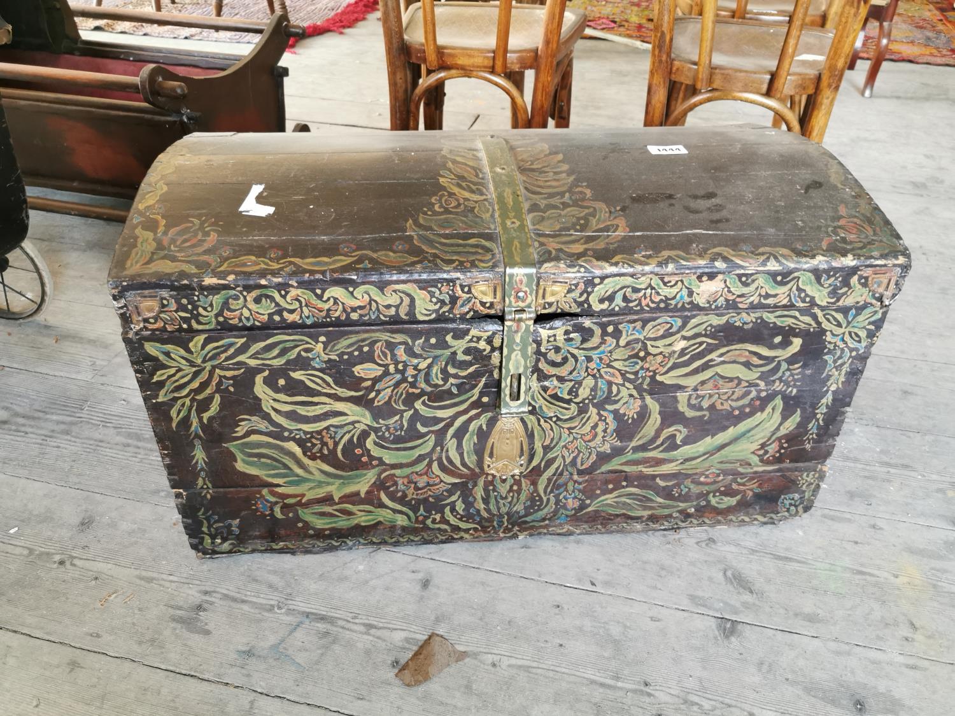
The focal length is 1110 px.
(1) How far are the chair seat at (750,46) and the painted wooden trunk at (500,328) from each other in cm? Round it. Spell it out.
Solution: one hundred seventeen centimetres
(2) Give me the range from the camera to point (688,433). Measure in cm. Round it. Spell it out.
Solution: one hundred sixty-eight centimetres
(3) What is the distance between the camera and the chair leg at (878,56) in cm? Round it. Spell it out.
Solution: three hundred forty-four centimetres
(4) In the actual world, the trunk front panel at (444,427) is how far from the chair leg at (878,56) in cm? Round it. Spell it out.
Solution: two hundred forty-five centimetres
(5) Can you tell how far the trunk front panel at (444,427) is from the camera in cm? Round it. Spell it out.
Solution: one hundred sixty-three centimetres
